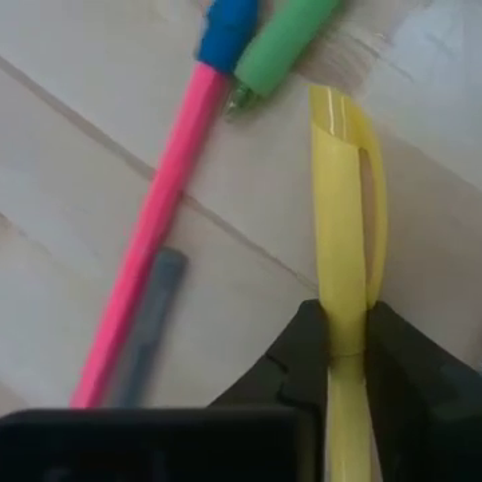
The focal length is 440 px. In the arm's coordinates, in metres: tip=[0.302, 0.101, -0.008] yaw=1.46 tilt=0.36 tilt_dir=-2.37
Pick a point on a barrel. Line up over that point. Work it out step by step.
Barrel: pixel (340, 291)
Spot straight below the gripper: (346, 311)
Offset right in the picture ≈ 0.001 m
Offset up in the picture ≈ 0.008 m
Picture right, in the arm's axes = (cos(yaw), sin(yaw)) = (cos(1.46), sin(1.46)) = (0.111, 0.994)
Picture up, in the arm's axes = (-sin(yaw), cos(yaw)) = (-0.994, 0.111)
Move = offset right * picture right + offset up * picture up = 0.001 * (0.111, 0.994) + 0.008 * (-0.994, 0.111) = (-0.008, 0.002) m
Goal = tip + move = (0.302, 0.101) + (-0.008, 0.002) = (0.294, 0.103) m
Length of the move = sqrt((-0.008)^2 + 0.002^2) = 0.008 m
Lined up before the move (within 0.02 m)? 0.008 < 0.02, so yes
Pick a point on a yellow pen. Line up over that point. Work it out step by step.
Yellow pen: pixel (340, 201)
Spot straight below the gripper: (346, 311)
Offset right in the picture ≈ 0.001 m
Offset up in the picture ≈ 0.029 m
Picture right, in the arm's axes = (cos(yaw), sin(yaw)) = (cos(1.46), sin(1.46)) = (0.111, 0.994)
Picture up, in the arm's axes = (-sin(yaw), cos(yaw)) = (-0.994, 0.111)
Move = offset right * picture right + offset up * picture up = 0.001 * (0.111, 0.994) + 0.029 * (-0.994, 0.111) = (-0.029, 0.004) m
Goal = tip + move = (0.302, 0.101) + (-0.029, 0.004) = (0.273, 0.105) m
Length of the move = sqrt((-0.029)^2 + 0.004^2) = 0.029 m
Lined up before the move (within 0.02 m)? 0.029 >= 0.02, so no
